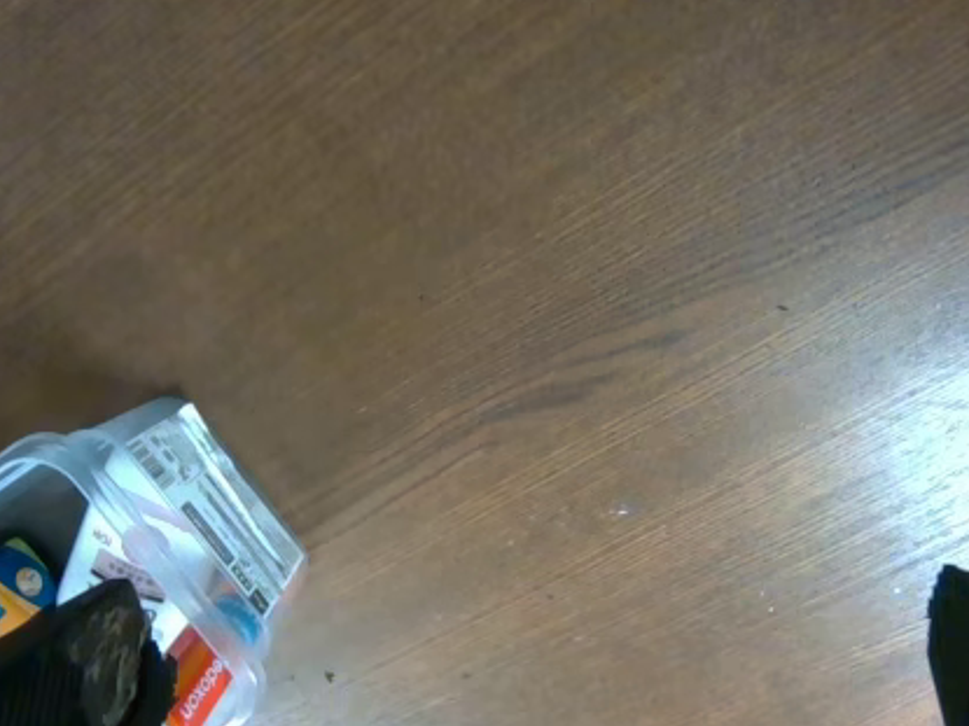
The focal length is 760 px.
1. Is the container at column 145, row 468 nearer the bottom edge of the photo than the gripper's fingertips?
No.
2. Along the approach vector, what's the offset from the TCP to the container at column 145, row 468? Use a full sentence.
Counting only the direction the gripper points, the container at column 145, row 468 is ahead of the jaw tips by 18.0 centimetres.
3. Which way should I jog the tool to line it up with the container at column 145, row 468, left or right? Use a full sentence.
Compared with the jaws, the container at column 145, row 468 is off to the left.
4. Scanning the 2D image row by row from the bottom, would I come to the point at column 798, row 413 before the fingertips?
No.
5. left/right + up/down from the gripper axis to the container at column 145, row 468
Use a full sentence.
The in-plane displacement from the gripper axis to the container at column 145, row 468 amounts to 14.6 centimetres left and 9.8 centimetres down.
